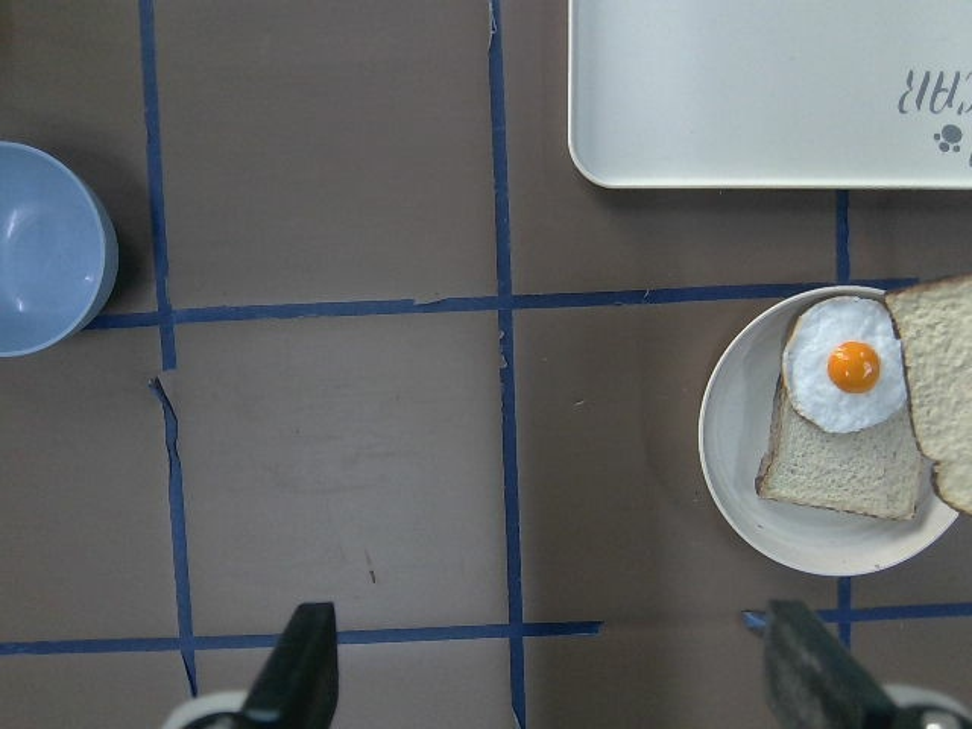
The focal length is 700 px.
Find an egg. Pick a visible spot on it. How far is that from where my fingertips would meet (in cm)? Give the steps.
Where the fingertips would meet: pixel (544, 619), depth ≈ 16.0 cm
Egg: pixel (843, 365), depth ≈ 46.7 cm
Forward = object depth - fingertip depth = 46.7 - 16.0 = 30.7 cm
Right of the fingertips ≈ 22.2 cm
Down from the fingertips ≈ -5.7 cm
Total distance = sqrt(forward^2 + right^2 + down^2) = sqrt(30.7^2 + 22.2^2 + (-5.7)^2) = 38.3 cm
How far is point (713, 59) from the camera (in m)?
0.485
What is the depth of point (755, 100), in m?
0.486
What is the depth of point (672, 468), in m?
0.504
